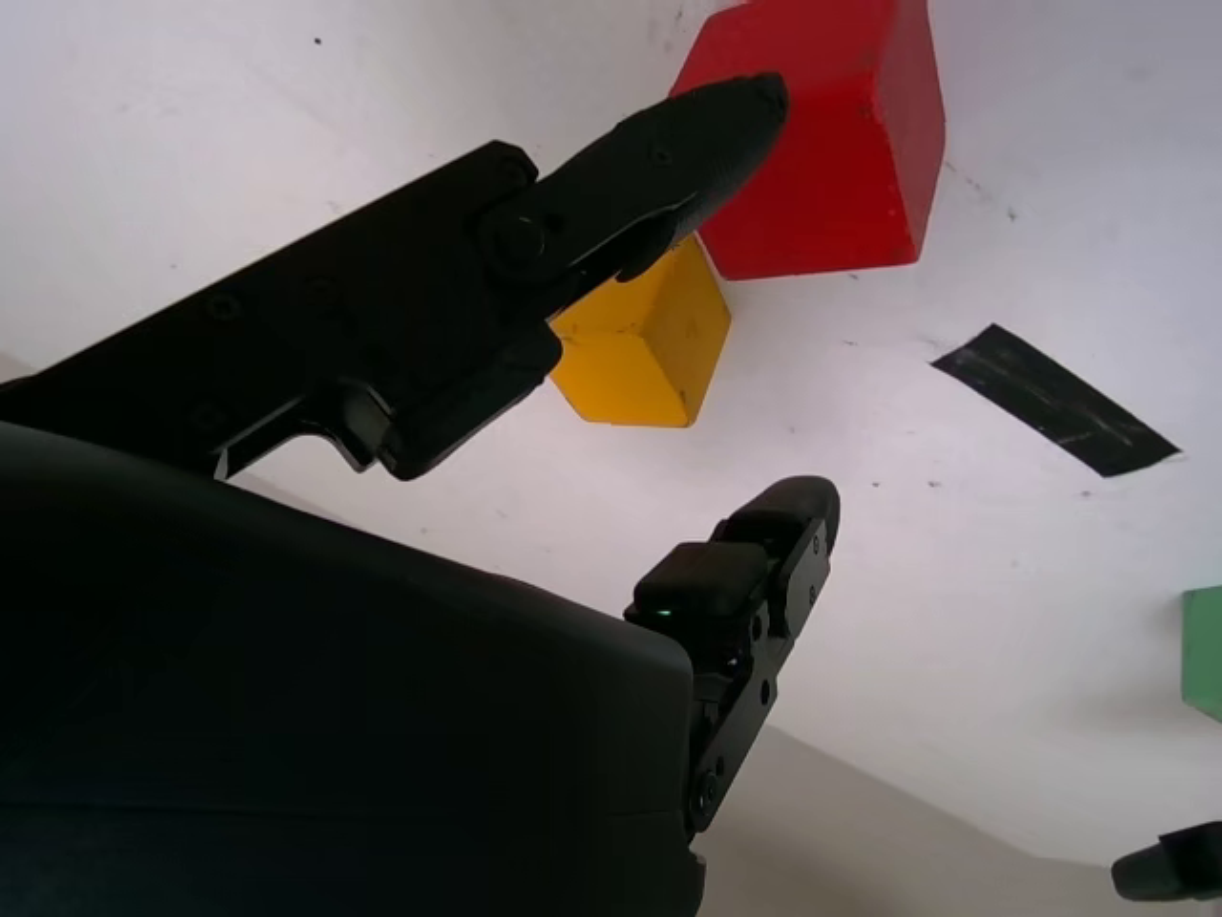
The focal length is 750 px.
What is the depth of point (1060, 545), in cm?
32.2
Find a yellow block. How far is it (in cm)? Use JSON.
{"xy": [638, 354], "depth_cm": 22.8}
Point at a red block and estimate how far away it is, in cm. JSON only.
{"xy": [841, 155], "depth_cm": 14.8}
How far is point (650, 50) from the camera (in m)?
0.198
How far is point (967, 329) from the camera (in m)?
0.238
